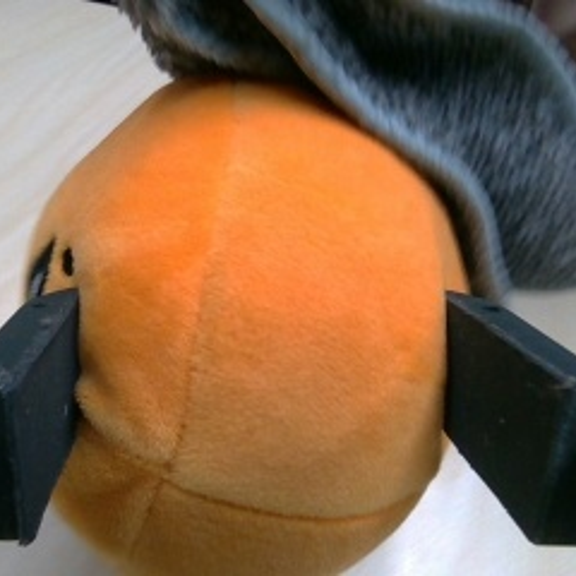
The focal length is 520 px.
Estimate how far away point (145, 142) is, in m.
0.095
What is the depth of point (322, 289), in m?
0.077
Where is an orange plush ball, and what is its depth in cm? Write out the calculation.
Location: (243, 234)
Opposite edges: (82, 327), (442, 327)
Size in pixels = 442 - 82 = 360 px
Actual size ≈ 5.9 cm
Distance from the camera = focal length × actual size / size in pixels = 520 × 5.9 / 360 = 8.5 cm
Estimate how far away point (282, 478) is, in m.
0.076
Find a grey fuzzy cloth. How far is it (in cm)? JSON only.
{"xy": [450, 75], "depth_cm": 12.2}
